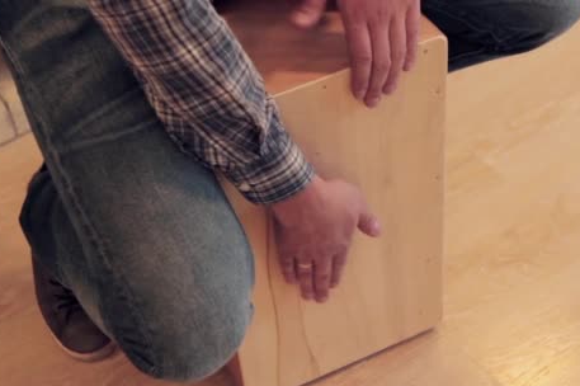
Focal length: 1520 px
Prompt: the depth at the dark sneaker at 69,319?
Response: 97.8 inches.

